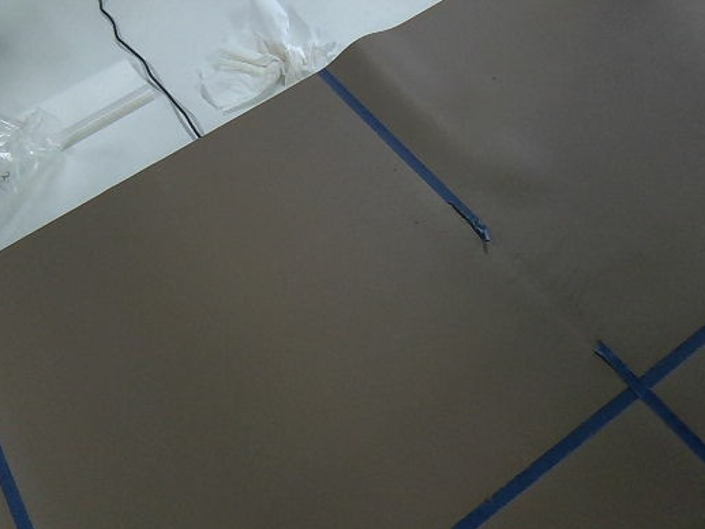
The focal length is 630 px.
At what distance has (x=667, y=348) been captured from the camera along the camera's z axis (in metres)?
0.464

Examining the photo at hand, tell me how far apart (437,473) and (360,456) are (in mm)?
53

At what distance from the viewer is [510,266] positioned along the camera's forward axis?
0.503 meters

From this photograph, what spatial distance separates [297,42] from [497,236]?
0.406 m

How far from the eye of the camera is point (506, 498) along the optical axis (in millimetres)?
420

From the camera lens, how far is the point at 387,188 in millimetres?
546

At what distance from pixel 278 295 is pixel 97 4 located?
59.6 centimetres

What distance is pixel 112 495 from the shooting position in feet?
1.420

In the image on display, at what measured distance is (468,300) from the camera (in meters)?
0.490

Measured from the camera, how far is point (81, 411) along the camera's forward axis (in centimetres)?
46.4

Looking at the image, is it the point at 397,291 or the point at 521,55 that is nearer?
the point at 397,291

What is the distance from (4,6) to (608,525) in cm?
95.3

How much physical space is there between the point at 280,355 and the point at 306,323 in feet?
0.103

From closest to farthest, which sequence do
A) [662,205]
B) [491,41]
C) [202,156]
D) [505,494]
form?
1. [505,494]
2. [662,205]
3. [202,156]
4. [491,41]

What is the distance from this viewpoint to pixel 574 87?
1.928 feet

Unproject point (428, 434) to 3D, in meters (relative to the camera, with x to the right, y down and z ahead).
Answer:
(0.053, 0.118, 0.443)

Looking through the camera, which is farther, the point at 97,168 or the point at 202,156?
the point at 97,168

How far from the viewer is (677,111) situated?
568mm

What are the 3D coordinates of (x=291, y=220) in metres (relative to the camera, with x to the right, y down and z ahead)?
(-0.052, -0.038, 0.536)

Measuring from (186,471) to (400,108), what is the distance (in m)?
0.362

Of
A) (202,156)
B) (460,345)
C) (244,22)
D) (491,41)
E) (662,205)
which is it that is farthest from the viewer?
(244,22)

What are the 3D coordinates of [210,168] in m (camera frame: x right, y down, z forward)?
(-0.128, -0.087, 0.568)

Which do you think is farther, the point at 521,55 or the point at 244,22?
the point at 244,22
